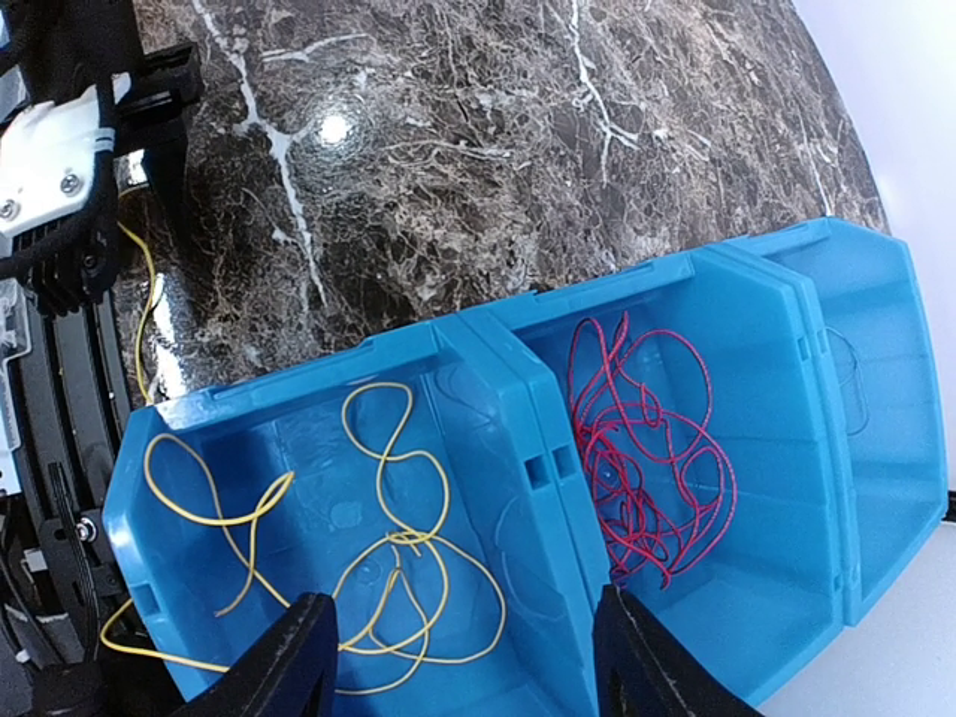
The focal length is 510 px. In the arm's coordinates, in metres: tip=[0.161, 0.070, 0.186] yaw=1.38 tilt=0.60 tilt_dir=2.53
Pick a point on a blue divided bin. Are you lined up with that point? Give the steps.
Blue divided bin: pixel (320, 544)
Going straight down, the gripper lands at: (377, 489)
Gap right in the picture ≈ -0.031 m
Gap up in the picture ≈ -0.029 m
Picture right, in the arm's axes = (cos(yaw), sin(yaw)) = (cos(1.38), sin(1.38)) = (0.190, 0.982)
Picture up, in the arm's axes = (-sin(yaw), cos(yaw)) = (-0.982, 0.190)
Move = gap right * picture right + gap up * picture up = -0.031 * (0.190, 0.982) + (-0.029) * (-0.982, 0.190) = (0.023, -0.036) m
New position = tip + move = (0.161, 0.070) + (0.023, -0.036) = (0.184, 0.034) m
Length of the move = sqrt(0.023^2 + (-0.036)^2) = 0.043 m
Lined up (within 0.02 m)? 0.043 >= 0.02, so no
